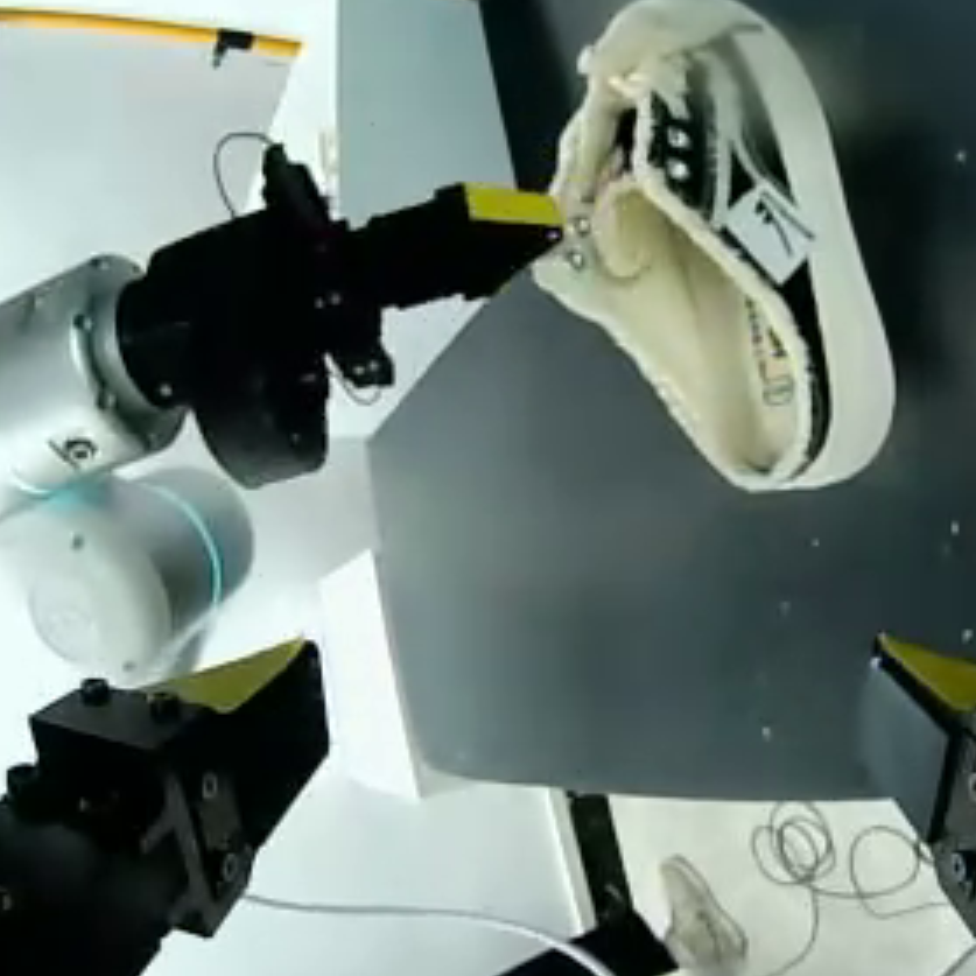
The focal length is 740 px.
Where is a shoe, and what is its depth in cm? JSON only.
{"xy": [708, 250], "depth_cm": 25.8}
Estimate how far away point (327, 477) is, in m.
1.589
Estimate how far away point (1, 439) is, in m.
0.250
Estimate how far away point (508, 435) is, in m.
0.537
